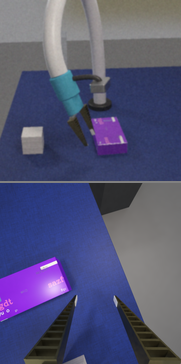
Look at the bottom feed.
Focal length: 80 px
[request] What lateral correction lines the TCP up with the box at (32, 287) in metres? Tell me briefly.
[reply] Approximately 0.140 metres to the left.
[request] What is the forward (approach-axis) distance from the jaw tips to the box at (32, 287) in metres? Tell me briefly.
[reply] 0.043 metres ahead.
